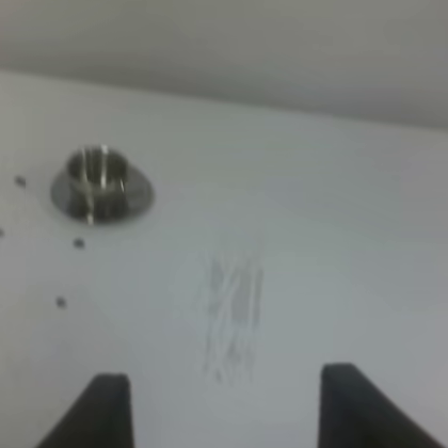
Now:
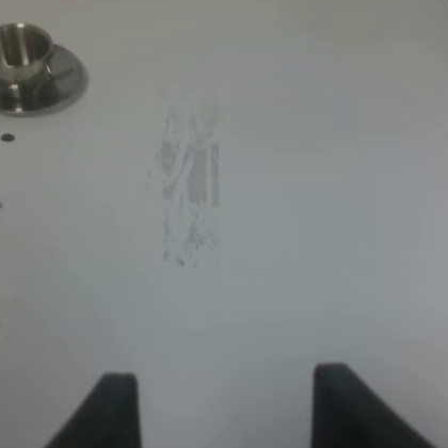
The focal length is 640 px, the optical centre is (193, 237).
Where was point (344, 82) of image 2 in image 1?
[383, 227]
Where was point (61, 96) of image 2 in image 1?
[130, 210]
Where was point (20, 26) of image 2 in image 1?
[104, 148]
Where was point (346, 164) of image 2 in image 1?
[378, 304]
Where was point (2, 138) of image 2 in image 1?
[74, 243]
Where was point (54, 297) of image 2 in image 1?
hidden
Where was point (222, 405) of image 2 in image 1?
out of view
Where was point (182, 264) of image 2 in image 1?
[219, 378]
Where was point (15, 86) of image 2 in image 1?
[91, 198]
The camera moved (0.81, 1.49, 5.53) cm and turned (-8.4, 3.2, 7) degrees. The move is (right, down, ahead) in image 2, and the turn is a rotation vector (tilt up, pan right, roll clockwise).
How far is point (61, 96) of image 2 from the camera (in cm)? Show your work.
Same point in image 1: (130, 210)
Lens distortion: small
With the camera's turn undone = (130, 210) rotated by (8.4, -3.2, -7) degrees = (84, 125)
Disparity in y = 125 − 96 = 29 px
Pixels from centre = 125 − 237 = -112 px
Depth = (focal length × move down − pixels from centre × move ahead) ÷ disparity = (640 × 1.49 − (-112) × 5.53) ÷ 29 = (953.6 − (-619.36)) ÷ 29 = 1572.96 ÷ 29 = 54.2 cm
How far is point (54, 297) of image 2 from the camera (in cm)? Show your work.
Same point in image 1: hidden, so can't triangulate
Estimated depth ≈ 41.3 cm
